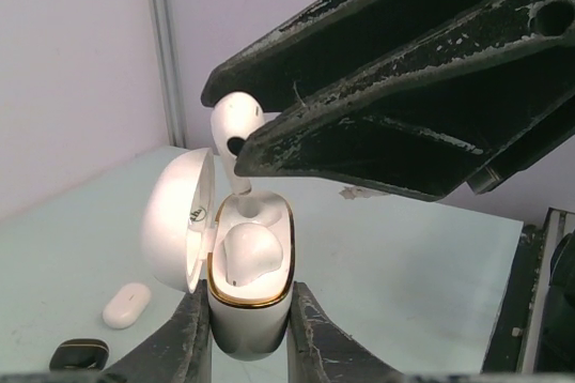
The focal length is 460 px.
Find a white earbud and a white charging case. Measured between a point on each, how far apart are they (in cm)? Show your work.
White earbud: pixel (236, 117), depth ≈ 11.7 cm
White charging case: pixel (183, 234), depth ≈ 10.7 cm
Offset in the image plane ≈ 3.2 cm
Depth offset = 11.7 - 10.7 = 1.0 cm
Straight-line distance = √(offset in the image plane² + depth offset²) = √(3.2² + 1.0²) = 3.4 cm
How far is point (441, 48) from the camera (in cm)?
10.7
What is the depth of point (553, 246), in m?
0.609
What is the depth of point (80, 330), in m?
0.509
